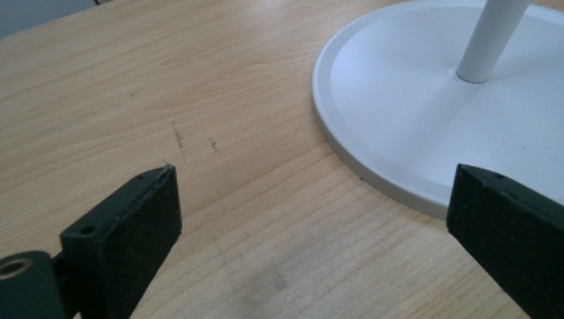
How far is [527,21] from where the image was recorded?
217mm

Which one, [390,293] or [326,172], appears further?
[326,172]

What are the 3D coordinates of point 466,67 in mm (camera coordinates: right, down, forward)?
(117, -59, 182)

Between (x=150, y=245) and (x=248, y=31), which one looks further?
(x=248, y=31)

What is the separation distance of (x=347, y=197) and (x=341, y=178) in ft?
0.042

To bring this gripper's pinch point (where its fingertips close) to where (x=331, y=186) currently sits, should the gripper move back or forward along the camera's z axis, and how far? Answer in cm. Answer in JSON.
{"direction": "forward", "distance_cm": 5.3}

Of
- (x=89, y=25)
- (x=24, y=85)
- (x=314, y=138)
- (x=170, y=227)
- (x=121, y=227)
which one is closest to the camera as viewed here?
(x=121, y=227)

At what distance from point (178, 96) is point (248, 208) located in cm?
12.1

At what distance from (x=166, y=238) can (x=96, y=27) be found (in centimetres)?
34.3

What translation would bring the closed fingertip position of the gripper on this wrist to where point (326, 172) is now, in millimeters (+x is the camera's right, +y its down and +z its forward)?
(17, 0, 59)

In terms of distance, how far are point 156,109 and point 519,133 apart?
0.241 meters

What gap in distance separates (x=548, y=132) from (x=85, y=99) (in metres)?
0.328

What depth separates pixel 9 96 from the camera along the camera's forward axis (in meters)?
0.261

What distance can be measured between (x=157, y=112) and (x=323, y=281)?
17.4 cm

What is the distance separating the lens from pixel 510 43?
0.205 m

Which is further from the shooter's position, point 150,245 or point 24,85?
point 24,85

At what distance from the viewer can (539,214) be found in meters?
0.064

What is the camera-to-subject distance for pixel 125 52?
282mm

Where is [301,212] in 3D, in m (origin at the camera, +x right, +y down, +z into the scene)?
(0.011, 0.029, 0.160)

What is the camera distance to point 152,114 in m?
0.223

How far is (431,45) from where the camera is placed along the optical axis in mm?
213

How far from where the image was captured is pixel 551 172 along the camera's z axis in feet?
0.469

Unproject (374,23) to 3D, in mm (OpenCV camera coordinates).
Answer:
(77, -113, 239)

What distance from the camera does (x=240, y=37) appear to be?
272 millimetres

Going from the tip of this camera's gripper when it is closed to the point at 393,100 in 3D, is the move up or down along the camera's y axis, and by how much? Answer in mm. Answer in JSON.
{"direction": "up", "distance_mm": 46}

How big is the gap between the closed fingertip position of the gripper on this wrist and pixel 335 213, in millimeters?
52

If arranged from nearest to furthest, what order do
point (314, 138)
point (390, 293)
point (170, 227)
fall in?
point (170, 227) → point (390, 293) → point (314, 138)
